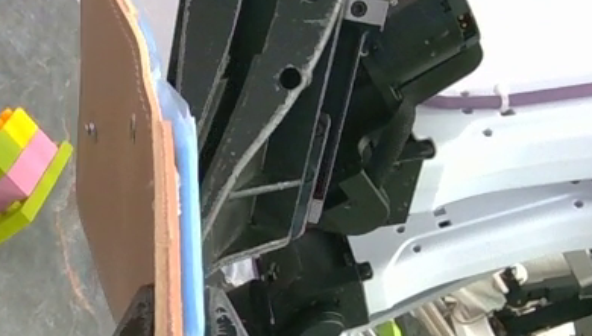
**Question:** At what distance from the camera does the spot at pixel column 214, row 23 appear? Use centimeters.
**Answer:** 23.4 cm

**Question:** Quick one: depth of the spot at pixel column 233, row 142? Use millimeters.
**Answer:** 212 mm

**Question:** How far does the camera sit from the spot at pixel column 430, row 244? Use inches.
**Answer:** 18.4 in

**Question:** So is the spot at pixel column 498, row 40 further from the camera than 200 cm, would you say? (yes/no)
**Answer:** No

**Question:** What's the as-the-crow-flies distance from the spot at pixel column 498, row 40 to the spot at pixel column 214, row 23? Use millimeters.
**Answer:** 566 mm

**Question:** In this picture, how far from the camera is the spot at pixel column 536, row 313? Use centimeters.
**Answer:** 141.8 cm

